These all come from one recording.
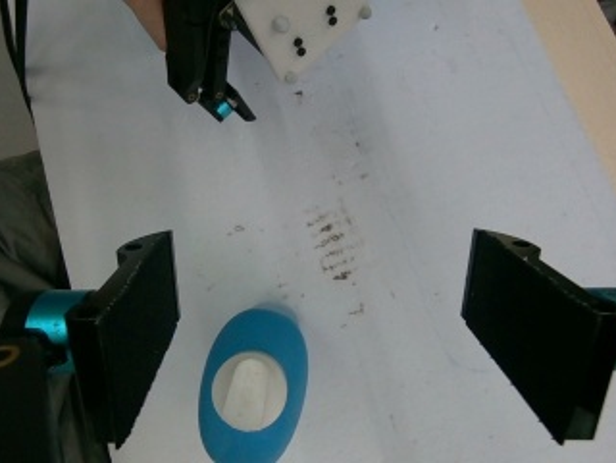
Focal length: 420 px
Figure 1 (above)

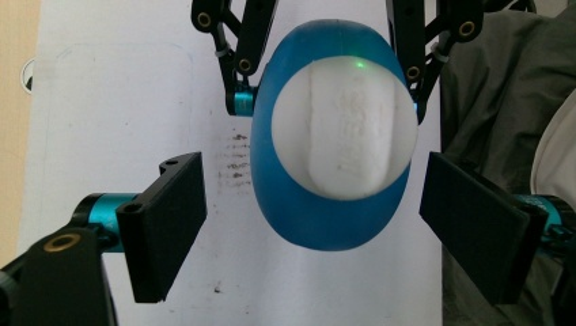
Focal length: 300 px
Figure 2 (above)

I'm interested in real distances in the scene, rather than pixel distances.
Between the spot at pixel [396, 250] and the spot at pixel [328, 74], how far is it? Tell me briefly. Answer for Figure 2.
My estimate is 323 millimetres.
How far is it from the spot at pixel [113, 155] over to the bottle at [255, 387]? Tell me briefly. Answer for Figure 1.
308 millimetres
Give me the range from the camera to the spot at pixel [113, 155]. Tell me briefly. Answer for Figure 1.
About 390 millimetres.
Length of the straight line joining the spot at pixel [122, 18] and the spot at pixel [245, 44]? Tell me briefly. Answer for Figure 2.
I'd say 343 millimetres.
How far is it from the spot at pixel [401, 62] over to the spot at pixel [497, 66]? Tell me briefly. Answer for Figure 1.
About 94 millimetres.
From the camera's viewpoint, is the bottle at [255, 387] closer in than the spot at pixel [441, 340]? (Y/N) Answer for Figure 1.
Y
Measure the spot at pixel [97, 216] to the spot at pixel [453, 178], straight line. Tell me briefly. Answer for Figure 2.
Straight line: 99 millimetres.
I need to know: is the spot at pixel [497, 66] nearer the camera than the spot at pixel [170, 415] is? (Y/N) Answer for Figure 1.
N
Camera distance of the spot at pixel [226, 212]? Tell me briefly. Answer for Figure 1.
384 millimetres.
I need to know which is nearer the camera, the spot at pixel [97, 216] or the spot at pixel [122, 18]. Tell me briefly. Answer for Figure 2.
The spot at pixel [97, 216] is in front.
